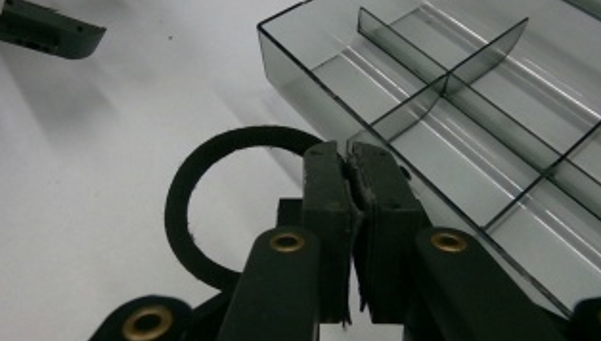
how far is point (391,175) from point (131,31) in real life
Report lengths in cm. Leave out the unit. 21.6
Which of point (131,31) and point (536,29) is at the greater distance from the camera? point (131,31)
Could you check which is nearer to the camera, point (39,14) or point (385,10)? point (39,14)
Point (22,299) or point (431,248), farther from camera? point (22,299)
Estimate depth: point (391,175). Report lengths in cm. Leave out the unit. 8.7
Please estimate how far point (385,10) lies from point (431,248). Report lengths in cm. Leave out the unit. 19.0
